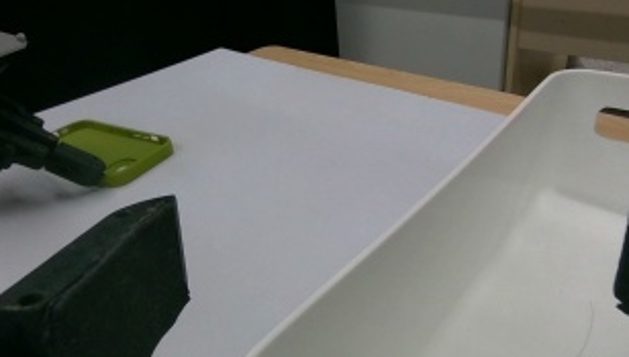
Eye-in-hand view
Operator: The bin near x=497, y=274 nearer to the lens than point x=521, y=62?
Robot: Yes.
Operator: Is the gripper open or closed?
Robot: It looks open.
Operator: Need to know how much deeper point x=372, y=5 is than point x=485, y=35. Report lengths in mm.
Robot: 242
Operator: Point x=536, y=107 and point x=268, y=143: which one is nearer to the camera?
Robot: point x=536, y=107
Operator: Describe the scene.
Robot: A white sheet covers most of a light wooden table, with a green phone case lying on it at the left. A white plastic bin takes up the right side. Dark gripper parts reach in from the edges, and the background is partly black and grey.
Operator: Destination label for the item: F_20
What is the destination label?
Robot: F_20
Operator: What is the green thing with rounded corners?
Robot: It is a phone case.
